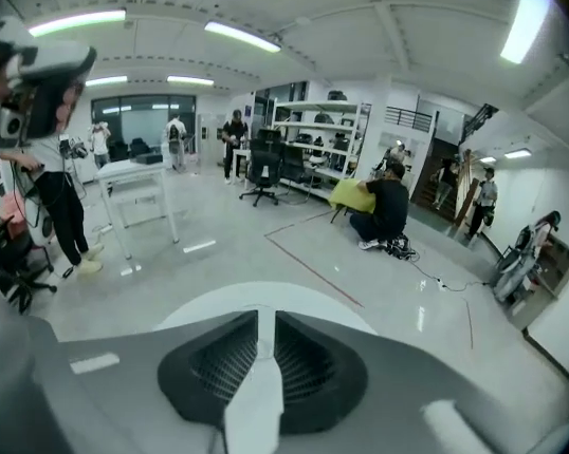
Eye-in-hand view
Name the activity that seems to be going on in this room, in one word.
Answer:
Unclear
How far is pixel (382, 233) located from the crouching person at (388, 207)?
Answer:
It's about 1 ft.
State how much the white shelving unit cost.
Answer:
I can't tell what the shelving unit cost from a photo.
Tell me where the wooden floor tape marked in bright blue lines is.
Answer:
The thin lines marked on the floor are red, not bright blue, and they run across the middle and right of the pale floor.
